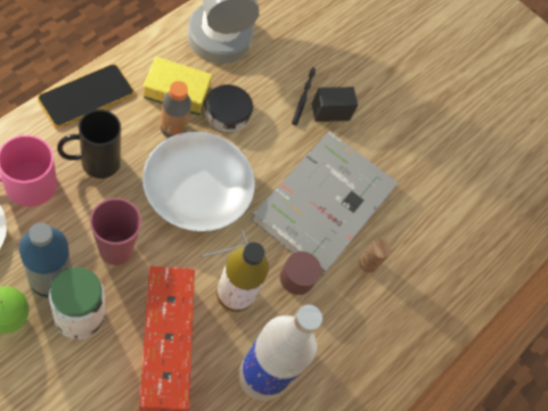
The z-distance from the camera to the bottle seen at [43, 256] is 0.983 meters.
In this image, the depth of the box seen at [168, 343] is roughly 1.032 meters.
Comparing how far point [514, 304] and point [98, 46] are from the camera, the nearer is point [514, 304].
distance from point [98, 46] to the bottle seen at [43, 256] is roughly 1.611 meters
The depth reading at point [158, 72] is 1.278 meters.
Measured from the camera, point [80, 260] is 1.136 meters away.
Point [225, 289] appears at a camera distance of 1.094 meters.
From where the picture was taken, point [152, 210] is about 1.199 meters away.
